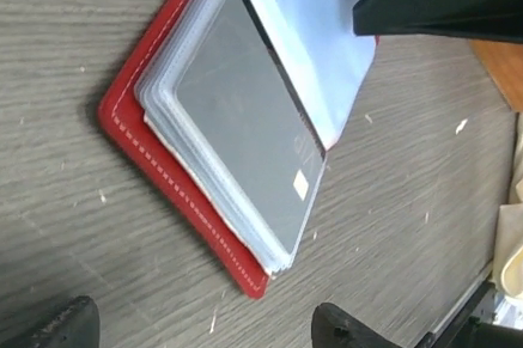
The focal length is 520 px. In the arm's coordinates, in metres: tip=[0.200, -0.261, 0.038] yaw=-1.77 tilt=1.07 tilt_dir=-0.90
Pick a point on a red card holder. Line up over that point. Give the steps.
Red card holder: pixel (120, 111)
Spot straight below the gripper: (139, 297)
Gap right in the picture ≈ -0.014 m
Gap up in the picture ≈ 0.056 m
Picture right, in the arm's axes = (cos(yaw), sin(yaw)) = (cos(-1.77), sin(-1.77)) = (-0.198, -0.980)
Picture up, in the arm's axes = (-sin(yaw), cos(yaw)) = (0.980, -0.198)
Move = gap right × picture right + gap up × picture up = -0.014 × (-0.198, -0.980) + 0.056 × (0.980, -0.198) = (0.058, 0.003) m
New position = tip + move = (0.200, -0.261) + (0.058, 0.003) = (0.258, -0.258) m
Length of the move = √(0.058² + 0.003²) = 0.058 m
Lined up already (within 0.02 m)? 0.058 ≥ 0.02, so no
